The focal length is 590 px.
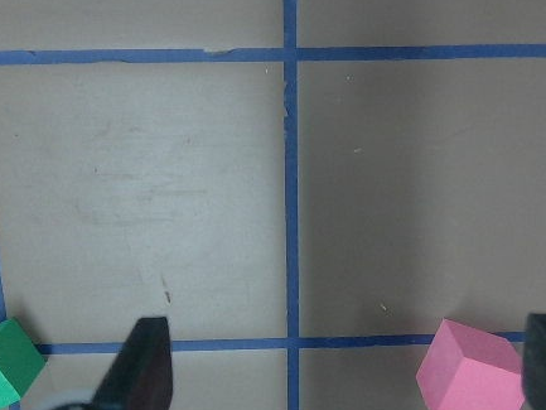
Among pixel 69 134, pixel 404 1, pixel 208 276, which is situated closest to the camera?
pixel 404 1

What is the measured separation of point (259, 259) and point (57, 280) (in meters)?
0.163

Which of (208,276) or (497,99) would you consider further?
(208,276)

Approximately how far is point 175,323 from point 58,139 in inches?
6.84

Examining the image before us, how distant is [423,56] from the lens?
42.9 cm

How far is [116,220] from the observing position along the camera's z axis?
47.0 centimetres

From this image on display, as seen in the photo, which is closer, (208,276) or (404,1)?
(404,1)

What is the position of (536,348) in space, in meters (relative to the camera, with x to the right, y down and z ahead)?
(0.061, 0.033, 0.134)

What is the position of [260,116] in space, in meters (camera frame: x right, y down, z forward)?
(-0.009, -0.067, 0.445)

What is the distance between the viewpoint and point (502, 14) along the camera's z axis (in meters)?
0.419

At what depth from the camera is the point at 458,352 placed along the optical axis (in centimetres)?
44.3

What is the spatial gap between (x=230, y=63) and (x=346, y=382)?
0.929ft

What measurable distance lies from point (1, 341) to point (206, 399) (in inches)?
6.69

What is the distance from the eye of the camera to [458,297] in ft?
1.587

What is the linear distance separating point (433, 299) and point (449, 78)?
18.0 cm

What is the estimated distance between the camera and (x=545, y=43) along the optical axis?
424mm

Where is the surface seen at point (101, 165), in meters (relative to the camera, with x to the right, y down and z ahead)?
(-0.131, -0.030, 0.458)

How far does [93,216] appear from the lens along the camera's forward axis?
47.0 cm

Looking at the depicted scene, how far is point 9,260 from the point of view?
0.482 meters

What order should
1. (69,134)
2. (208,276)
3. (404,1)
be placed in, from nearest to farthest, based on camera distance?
1. (404,1)
2. (69,134)
3. (208,276)

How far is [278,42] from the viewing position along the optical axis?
42.9 centimetres

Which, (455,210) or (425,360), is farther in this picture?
(425,360)
